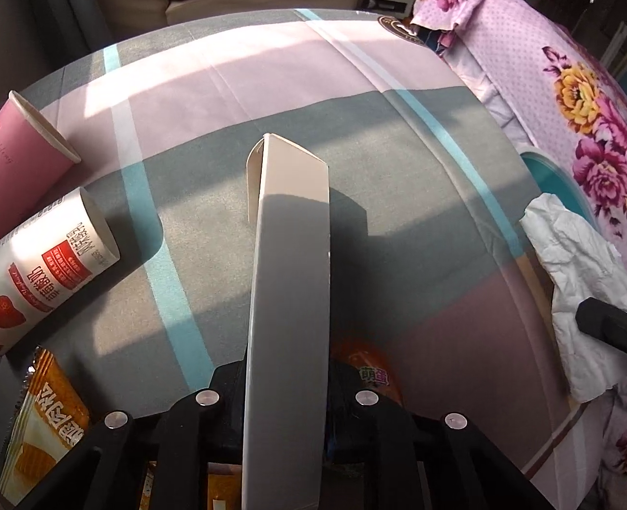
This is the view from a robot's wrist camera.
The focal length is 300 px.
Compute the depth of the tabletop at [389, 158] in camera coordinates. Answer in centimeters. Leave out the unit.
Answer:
18.1
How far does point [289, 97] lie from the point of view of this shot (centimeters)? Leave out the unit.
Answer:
18.9
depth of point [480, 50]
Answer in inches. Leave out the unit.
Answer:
16.8
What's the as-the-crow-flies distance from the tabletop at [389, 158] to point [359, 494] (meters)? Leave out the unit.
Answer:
0.194
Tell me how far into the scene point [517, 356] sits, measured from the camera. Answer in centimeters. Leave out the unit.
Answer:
14.7
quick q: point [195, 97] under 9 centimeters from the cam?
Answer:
no
